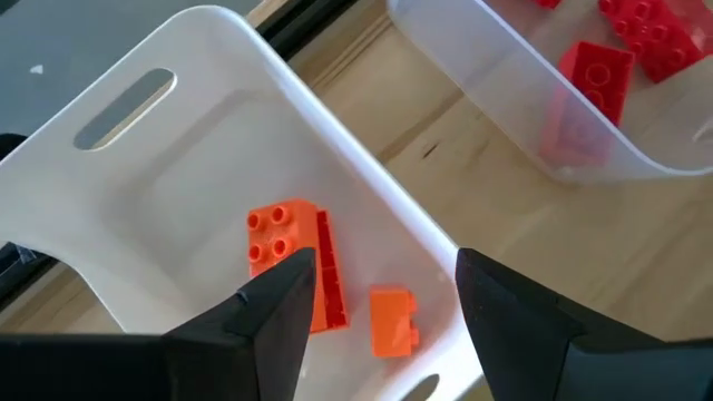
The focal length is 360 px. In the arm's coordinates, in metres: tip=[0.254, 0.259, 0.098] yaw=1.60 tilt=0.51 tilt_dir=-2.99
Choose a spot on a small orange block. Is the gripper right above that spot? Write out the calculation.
Small orange block: at (394, 333)
Going straight down, the gripper lands at: (388, 263)
Gap right in the picture ≈ 0.002 m
Gap up in the picture ≈ -0.034 m
Picture right, in the arm's axes = (cos(yaw), sin(yaw)) = (cos(1.60), sin(1.60)) = (-0.029, 1.000)
Picture up, in the arm's axes = (-sin(yaw), cos(yaw)) = (-1.000, -0.029)
Move = gap right × picture right + gap up × picture up = 0.002 × (-0.029, 1.000) + (-0.034) × (-1.000, -0.029) = (0.034, 0.003) m
Goal = tip + move = (0.254, 0.259) + (0.034, 0.003) = (0.288, 0.262) m
Distance to move = √(0.034² + 0.003²) = 0.034 m
Lined up (within 0.02 m)? 0.034 ≥ 0.02, so no
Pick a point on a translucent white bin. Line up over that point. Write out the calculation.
Translucent white bin: at (496, 42)
Going straight down, the gripper lands at: (388, 263)
Gap right in the picture ≈ 0.049 m
Gap up in the picture ≈ 0.098 m
Picture right, in the arm's axes = (cos(yaw), sin(yaw)) = (cos(1.60), sin(1.60)) = (-0.029, 1.000)
Picture up, in the arm's axes = (-sin(yaw), cos(yaw)) = (-1.000, -0.029)
Move = gap right × picture right + gap up × picture up = 0.049 × (-0.029, 1.000) + 0.098 × (-1.000, -0.029) = (-0.099, 0.046) m
Goal = tip + move = (0.254, 0.259) + (-0.099, 0.046) = (0.155, 0.305) m
Distance to move = √((-0.099)² + 0.046²) = 0.109 m
Lined up before moving (within 0.02 m)? 0.109 ≥ 0.02, so no
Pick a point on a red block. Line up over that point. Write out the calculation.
Red block: at (662, 27)
Going straight down, the gripper lands at: (388, 263)
Gap right in the picture ≈ 0.151 m
Gap up in the picture ≈ 0.127 m
Picture right, in the arm's axes = (cos(yaw), sin(yaw)) = (cos(1.60), sin(1.60)) = (-0.029, 1.000)
Picture up, in the arm's axes = (-sin(yaw), cos(yaw)) = (-1.000, -0.029)
Move = gap right × picture right + gap up × picture up = 0.151 × (-0.029, 1.000) + 0.127 × (-1.000, -0.029) = (-0.131, 0.147) m
Goal = tip + move = (0.254, 0.259) + (-0.131, 0.147) = (0.123, 0.406) m
Distance to move = √((-0.131)² + 0.147²) = 0.197 m
Lined up before moving (within 0.02 m)? 0.197 ≥ 0.02, so no
